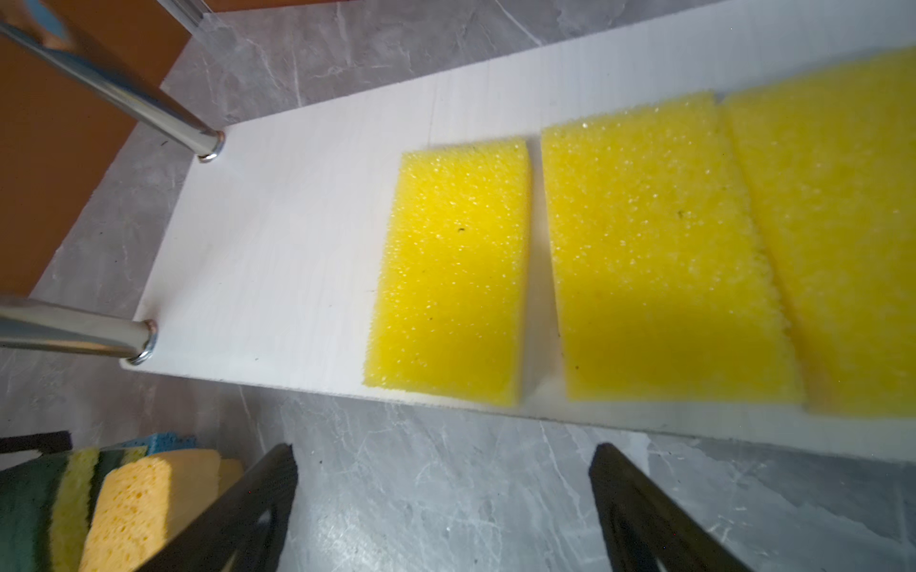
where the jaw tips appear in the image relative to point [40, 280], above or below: below
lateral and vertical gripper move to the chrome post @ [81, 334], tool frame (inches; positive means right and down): -8.9, 1.3
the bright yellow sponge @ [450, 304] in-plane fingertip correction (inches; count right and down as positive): 0.1, -0.5
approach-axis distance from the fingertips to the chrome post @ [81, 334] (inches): 4.1
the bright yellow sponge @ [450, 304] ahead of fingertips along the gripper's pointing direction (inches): 2.3
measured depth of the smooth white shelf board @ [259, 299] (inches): 8.2
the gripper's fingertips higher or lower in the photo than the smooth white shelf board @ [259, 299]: lower
